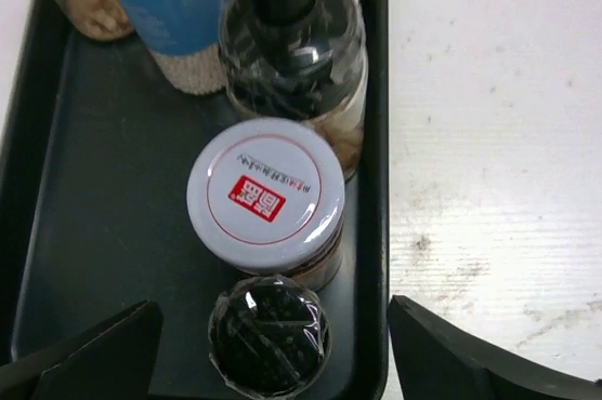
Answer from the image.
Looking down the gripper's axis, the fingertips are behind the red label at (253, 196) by 4.0 cm.
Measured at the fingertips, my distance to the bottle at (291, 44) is 9.5 cm.
